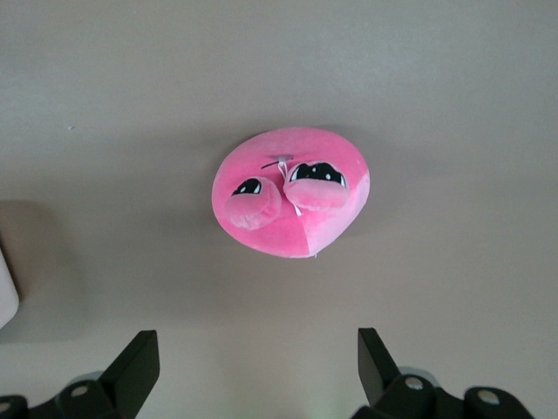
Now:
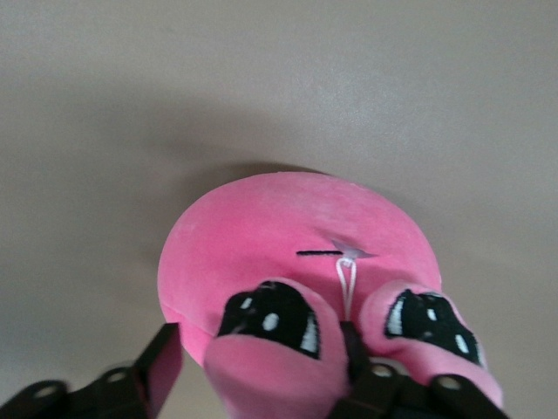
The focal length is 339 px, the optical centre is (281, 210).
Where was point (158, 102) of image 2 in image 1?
[186, 123]
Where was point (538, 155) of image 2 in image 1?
[420, 65]
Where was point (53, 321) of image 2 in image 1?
[174, 268]
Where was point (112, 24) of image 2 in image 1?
[150, 91]
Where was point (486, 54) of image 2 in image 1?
[359, 19]
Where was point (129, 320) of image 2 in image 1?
[214, 255]
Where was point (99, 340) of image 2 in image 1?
[202, 272]
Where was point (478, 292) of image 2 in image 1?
[421, 167]
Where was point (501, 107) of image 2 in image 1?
[382, 46]
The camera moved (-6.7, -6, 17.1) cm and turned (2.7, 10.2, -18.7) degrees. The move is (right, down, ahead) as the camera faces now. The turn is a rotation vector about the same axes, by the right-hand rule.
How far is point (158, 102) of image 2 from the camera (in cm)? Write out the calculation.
Same point in image 1: (186, 123)
Lens distortion: small
Without the rotation = (186, 123) rotated by (-2.7, -10.2, 18.7) degrees = (153, 98)
Shift in x = 153 - 158 = -5 px, too small to triangulate
Depth by eye ≈ 25.1 cm
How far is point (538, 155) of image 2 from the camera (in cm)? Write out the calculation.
Same point in image 1: (420, 65)
Lens distortion: small
Without the rotation = (420, 65) rotated by (-2.7, -10.2, 18.7) degrees = (386, 130)
Shift in x = 386 - 538 = -152 px
Pixels from centre = 386 - 281 = 105 px
Depth = (focal length · move right - pixels from centre · move ahead) / shift = (339 · (-6.7) - 105 · 17.1) / (-152) = (-2271.3 - 1795.5) / (-152) = -4066.8 / (-152) = 26.8 cm
